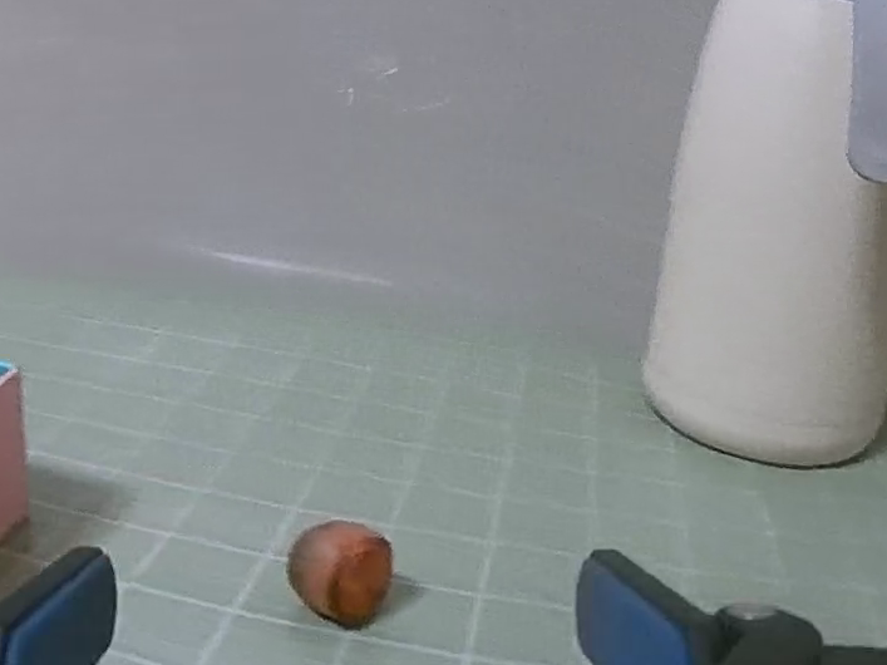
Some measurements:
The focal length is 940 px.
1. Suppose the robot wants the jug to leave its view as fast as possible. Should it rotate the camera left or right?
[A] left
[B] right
[A] left
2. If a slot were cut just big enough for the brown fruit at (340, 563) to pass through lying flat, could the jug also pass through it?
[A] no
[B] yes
[A] no
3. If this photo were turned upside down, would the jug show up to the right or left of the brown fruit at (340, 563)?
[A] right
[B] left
[B] left
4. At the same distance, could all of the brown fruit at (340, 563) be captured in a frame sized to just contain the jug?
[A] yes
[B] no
[A] yes
